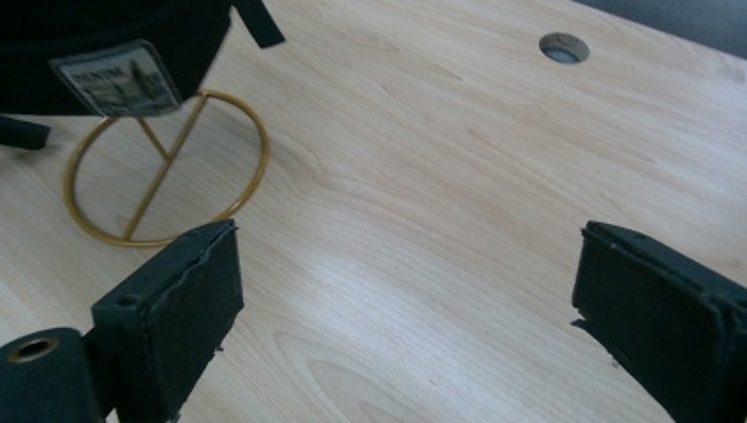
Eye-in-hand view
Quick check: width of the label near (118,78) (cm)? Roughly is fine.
4 centimeters
